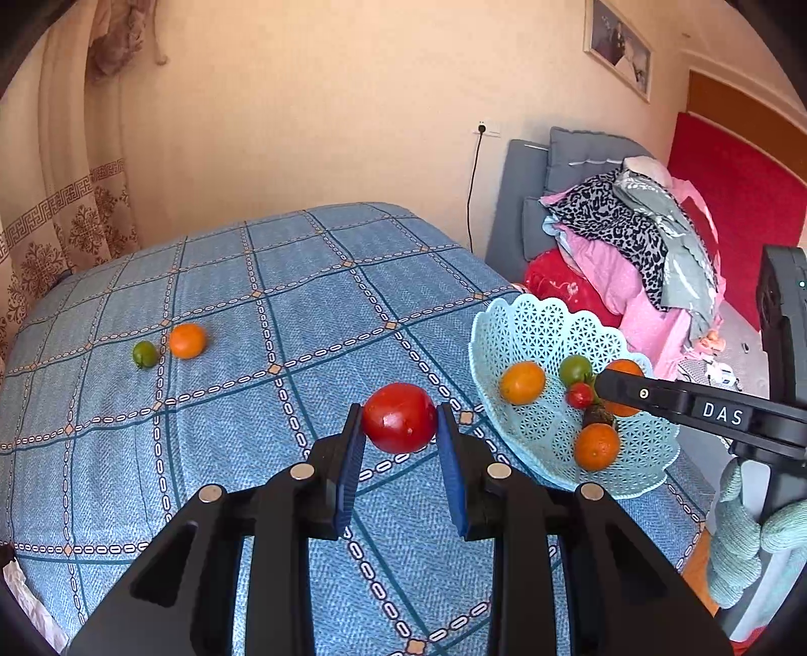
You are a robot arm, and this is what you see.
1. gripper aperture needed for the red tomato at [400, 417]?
Close to 1.0 in.
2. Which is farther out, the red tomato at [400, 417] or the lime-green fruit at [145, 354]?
Probably the lime-green fruit.
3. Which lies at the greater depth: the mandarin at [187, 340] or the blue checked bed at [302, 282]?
the blue checked bed
